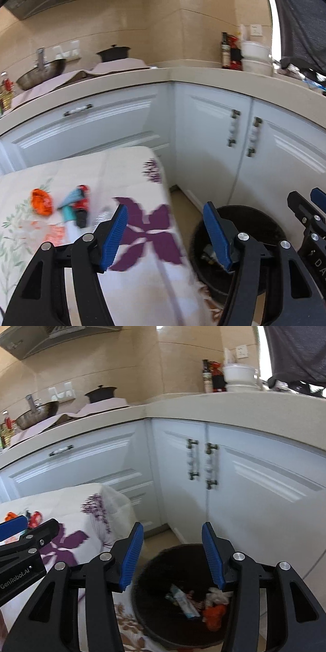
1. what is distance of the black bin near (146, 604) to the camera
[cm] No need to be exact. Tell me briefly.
About 31 centimetres from the camera.
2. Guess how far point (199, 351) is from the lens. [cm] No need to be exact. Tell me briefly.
Around 64 centimetres.
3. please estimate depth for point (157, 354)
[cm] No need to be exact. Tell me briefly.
Its depth is about 62 centimetres.
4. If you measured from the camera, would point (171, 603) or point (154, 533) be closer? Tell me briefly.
The nearer one is point (171, 603).
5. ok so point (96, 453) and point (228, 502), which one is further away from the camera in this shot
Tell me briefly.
I'd go with point (96, 453).
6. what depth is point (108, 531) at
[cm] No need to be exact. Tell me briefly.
34 centimetres or so.
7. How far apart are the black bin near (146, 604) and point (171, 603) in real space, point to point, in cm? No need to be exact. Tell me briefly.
The distance is about 10 centimetres.
